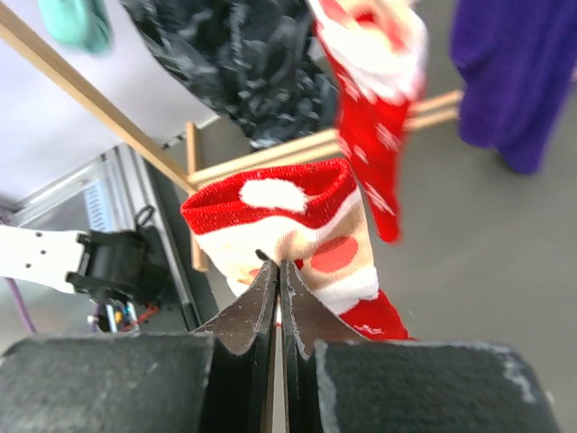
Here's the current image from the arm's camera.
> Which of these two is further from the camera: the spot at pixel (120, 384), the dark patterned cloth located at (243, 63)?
The dark patterned cloth located at (243, 63).
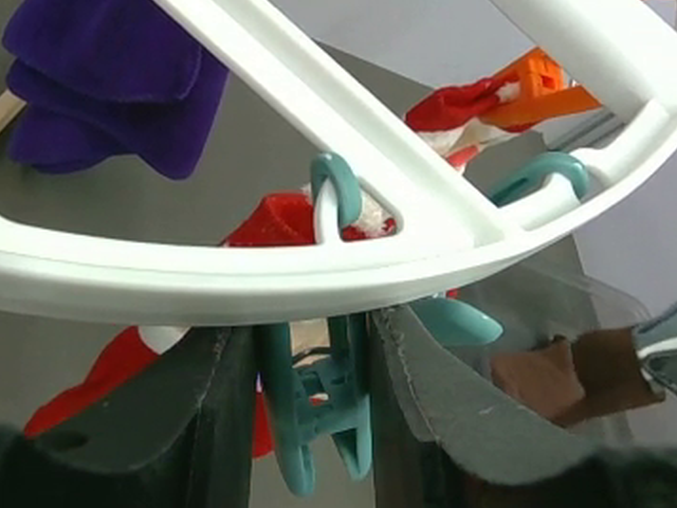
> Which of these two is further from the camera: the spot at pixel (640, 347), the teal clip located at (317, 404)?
The spot at pixel (640, 347).
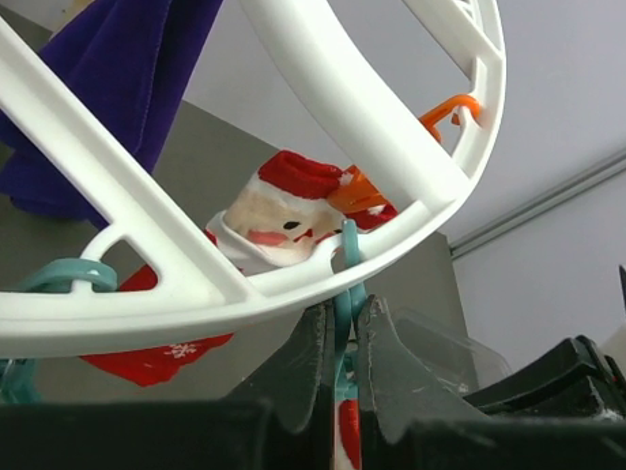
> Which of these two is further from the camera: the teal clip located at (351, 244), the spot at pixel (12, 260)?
The spot at pixel (12, 260).
